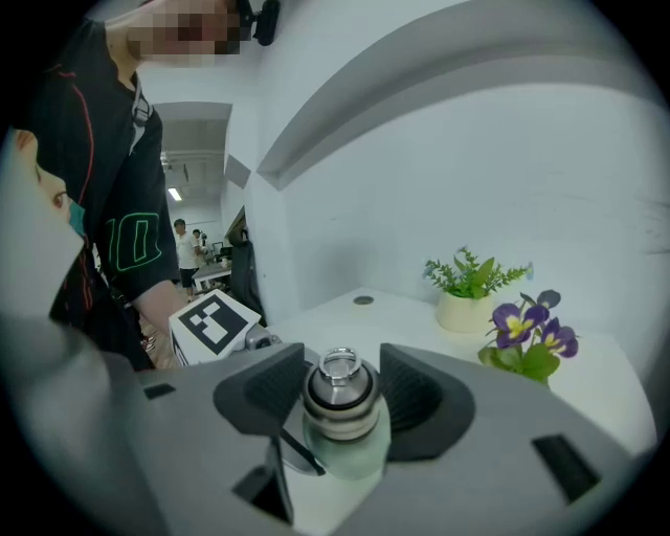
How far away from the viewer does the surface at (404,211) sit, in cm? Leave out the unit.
43.4
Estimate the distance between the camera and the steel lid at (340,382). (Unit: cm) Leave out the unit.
8.8
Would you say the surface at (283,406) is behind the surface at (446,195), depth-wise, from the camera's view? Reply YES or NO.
NO
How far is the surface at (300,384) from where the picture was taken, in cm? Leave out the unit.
9.8
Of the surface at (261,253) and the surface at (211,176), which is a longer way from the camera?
surface at (211,176)
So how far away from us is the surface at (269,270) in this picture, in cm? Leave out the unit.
108.1
